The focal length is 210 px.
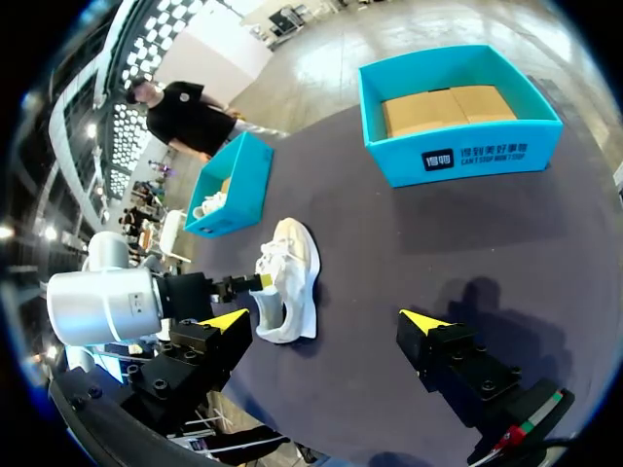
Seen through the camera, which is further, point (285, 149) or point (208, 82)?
point (208, 82)

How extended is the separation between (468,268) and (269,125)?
3.019 metres

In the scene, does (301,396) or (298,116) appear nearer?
(301,396)

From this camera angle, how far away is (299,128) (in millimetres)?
2094

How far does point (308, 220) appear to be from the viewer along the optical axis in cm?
51.0

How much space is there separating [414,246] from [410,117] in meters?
0.329

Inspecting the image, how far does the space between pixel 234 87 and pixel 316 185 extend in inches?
232.80

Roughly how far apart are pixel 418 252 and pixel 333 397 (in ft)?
1.150

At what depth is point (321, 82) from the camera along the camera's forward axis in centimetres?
222.6

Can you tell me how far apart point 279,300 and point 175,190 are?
230.90 inches

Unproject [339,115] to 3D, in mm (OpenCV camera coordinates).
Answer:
(44, -393, 564)

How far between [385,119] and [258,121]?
3.111m

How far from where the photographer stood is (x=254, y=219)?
1.992 feet

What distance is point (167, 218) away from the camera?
157.5 centimetres

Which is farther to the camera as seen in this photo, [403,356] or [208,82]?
[208,82]

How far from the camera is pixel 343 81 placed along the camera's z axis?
1.980 metres

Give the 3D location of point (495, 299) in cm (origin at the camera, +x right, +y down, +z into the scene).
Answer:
(28.4, 10.0, 24.2)

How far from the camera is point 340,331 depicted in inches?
15.18

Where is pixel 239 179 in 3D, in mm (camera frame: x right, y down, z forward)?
(-257, -180, 562)

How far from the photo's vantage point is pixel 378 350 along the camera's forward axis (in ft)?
1.092

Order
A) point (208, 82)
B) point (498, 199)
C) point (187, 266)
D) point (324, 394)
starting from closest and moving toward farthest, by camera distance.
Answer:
point (498, 199), point (324, 394), point (187, 266), point (208, 82)

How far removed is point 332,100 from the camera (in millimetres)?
1955

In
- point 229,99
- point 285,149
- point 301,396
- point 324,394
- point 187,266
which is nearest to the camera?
point 324,394
